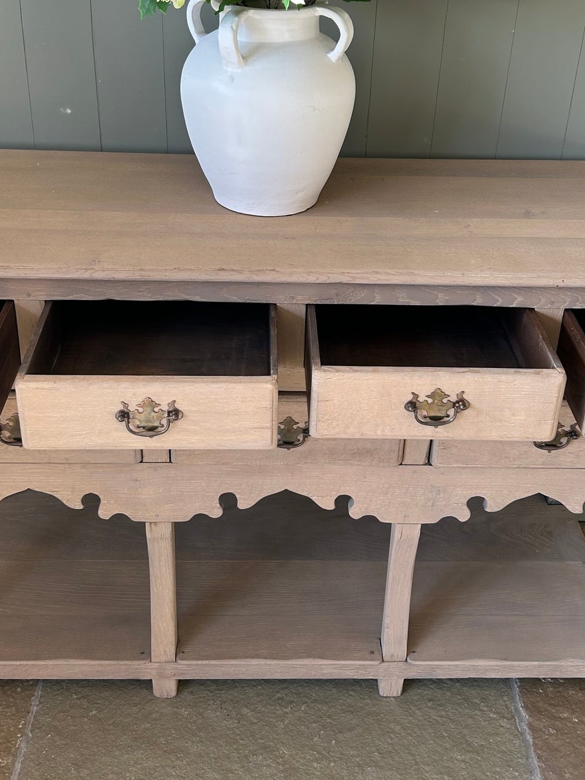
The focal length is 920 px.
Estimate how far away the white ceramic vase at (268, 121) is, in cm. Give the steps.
Edges: (266, 9), (268, 217)
Actual span ≈ 31.9 cm
Span in pixels = √((268 − 266)² + (217 − 9)²) = 208 px
Distance from the camera = focal length × actual span / span in pixels = 920 × 31.9 / 208 = 141.1 cm
